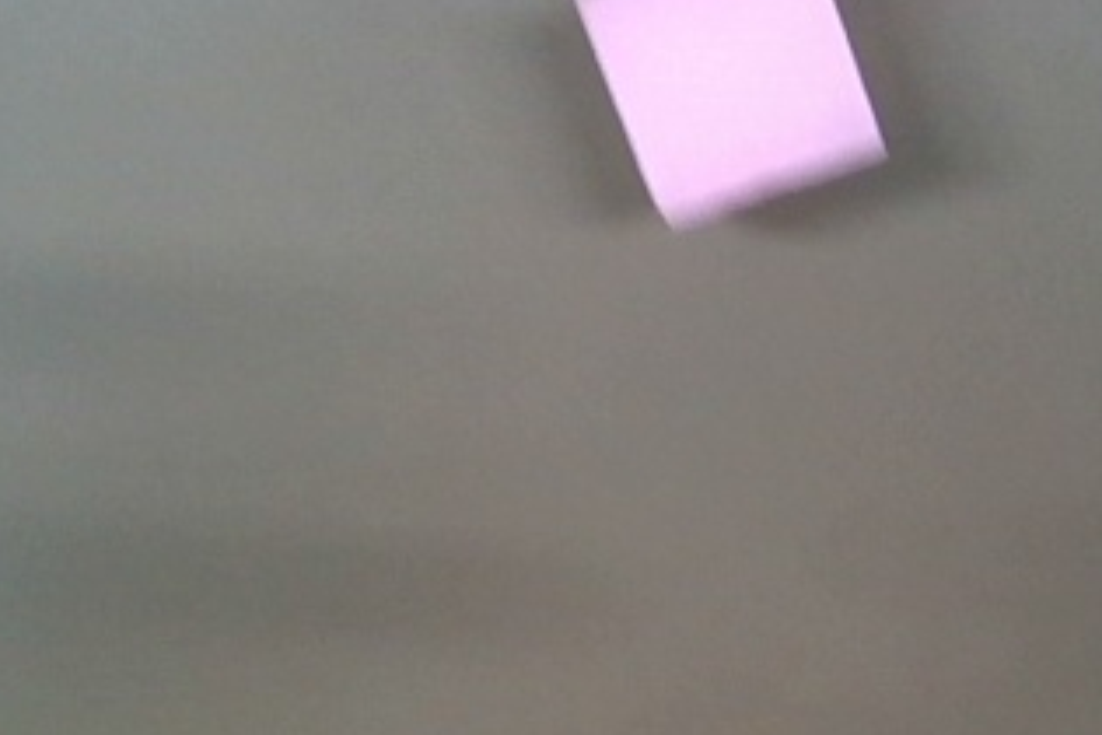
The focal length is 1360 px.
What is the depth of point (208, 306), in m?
0.430
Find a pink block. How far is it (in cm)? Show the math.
Pixel: (729, 64)
Edge pixels: (618, 105), (841, 21)
Span in pixels = sqrt((841 - 618)**2 + (105 - 21)**2) = 238 px
Actual span ~ 5.9 cm
Distance = focal length * actual span / span in pixels = 1360 * 5.9 / 238 = 33.7 cm
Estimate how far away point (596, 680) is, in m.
0.460
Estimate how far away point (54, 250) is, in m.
0.428
